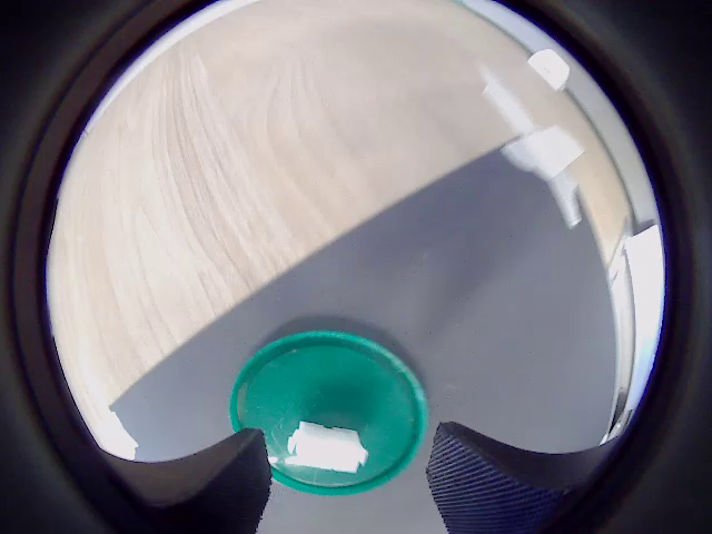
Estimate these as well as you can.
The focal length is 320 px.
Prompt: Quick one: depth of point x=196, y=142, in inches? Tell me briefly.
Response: Point x=196, y=142 sits 5.0 inches from the camera.

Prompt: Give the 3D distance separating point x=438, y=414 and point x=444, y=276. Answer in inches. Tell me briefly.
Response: As the crow flies, point x=438, y=414 to point x=444, y=276 is 2.6 inches.

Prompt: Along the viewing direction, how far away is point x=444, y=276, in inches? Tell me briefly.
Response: The photo places point x=444, y=276 at a depth of 5.3 inches.

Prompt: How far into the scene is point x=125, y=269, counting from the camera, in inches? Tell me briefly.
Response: Measured from the camera, point x=125, y=269 is 4.6 inches away.

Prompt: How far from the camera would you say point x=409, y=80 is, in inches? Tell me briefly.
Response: The camera sees point x=409, y=80 at a depth of 5.5 inches.

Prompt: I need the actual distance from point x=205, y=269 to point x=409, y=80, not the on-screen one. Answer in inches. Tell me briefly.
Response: From point x=205, y=269 to point x=409, y=80 it is 5.8 inches.

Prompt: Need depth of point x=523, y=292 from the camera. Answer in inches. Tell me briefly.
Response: Judging by eye, point x=523, y=292 is 5.5 inches from the camera.

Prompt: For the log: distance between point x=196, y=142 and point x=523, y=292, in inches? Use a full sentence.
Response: The actual distance between point x=196, y=142 and point x=523, y=292 is close to 7.4 inches.

